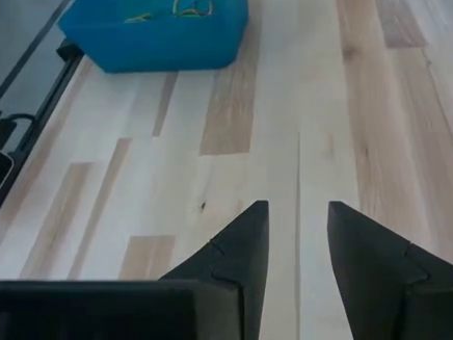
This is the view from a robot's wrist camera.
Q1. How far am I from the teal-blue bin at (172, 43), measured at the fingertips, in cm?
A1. 30.0

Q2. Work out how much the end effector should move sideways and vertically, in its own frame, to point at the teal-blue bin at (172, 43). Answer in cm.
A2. left 11.1, up 4.1

